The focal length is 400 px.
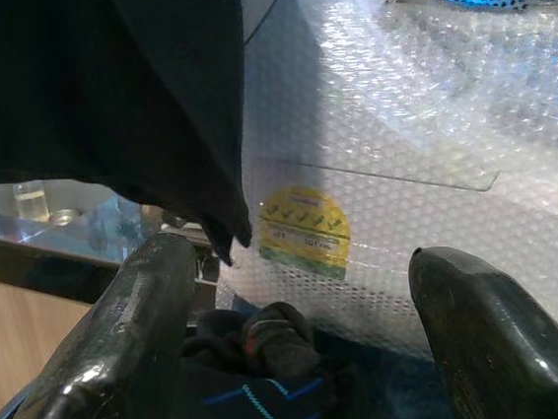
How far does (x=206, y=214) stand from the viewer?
0.226 m

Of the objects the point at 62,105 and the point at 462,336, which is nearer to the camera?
the point at 462,336

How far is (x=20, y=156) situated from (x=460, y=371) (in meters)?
0.229

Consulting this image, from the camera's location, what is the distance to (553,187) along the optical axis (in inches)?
10.43

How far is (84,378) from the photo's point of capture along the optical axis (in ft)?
0.177

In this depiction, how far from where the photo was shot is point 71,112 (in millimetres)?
192

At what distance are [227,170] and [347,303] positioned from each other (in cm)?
21.6

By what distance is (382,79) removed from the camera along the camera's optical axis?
0.274m

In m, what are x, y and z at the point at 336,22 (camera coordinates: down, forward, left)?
(-0.127, 0.271, -0.039)

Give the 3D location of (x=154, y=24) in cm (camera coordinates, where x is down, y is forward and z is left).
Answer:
(-7.4, 15.7, 5.0)

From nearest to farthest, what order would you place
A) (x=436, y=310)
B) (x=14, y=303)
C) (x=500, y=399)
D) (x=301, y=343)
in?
(x=500, y=399)
(x=436, y=310)
(x=301, y=343)
(x=14, y=303)

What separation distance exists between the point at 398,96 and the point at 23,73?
221 mm

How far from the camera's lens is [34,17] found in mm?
160

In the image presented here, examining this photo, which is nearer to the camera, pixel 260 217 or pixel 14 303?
pixel 260 217

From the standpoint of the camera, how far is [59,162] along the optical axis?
218mm

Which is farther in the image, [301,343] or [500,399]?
[301,343]

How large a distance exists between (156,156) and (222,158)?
0.133ft

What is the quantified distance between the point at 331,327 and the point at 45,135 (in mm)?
287

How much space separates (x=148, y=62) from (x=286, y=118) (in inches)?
5.99

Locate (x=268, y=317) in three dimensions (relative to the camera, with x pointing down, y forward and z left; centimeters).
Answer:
(7.5, 27.4, 0.7)

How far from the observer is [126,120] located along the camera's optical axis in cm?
18.8

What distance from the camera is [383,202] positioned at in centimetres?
30.3

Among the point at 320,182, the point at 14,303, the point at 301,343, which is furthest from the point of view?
the point at 14,303
